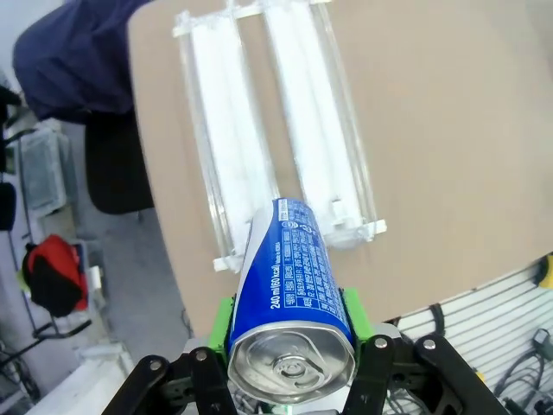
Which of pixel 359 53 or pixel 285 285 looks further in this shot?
pixel 359 53

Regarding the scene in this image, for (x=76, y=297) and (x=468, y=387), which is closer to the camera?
(x=468, y=387)

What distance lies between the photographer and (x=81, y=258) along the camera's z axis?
1.222 metres

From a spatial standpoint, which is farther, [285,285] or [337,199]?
[337,199]

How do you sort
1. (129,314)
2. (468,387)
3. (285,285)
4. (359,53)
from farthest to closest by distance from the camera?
(129,314), (359,53), (285,285), (468,387)

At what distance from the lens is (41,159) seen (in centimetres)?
116.8

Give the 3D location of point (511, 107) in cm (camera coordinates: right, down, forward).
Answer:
(39.2, -19.7, 40.6)

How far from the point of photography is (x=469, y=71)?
1.320ft

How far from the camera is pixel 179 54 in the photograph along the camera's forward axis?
1.336 ft

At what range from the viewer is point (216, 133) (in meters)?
0.416

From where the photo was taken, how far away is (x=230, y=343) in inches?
4.36

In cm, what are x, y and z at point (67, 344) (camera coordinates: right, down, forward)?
(-126.3, 71.4, 143.6)

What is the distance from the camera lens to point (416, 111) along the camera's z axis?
412 millimetres

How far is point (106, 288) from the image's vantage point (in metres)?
1.395

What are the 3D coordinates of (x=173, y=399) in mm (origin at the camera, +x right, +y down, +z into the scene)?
(-40, 64, 96)

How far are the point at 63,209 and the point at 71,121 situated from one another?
57.5 cm

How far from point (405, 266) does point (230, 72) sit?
0.381 metres

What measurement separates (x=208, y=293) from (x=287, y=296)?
1.158 ft

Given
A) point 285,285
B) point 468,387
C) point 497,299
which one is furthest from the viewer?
point 497,299

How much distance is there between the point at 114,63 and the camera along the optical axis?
703 millimetres

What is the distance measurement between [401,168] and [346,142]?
0.089 meters

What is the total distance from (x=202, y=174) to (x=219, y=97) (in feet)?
0.369

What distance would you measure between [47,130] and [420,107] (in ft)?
5.087
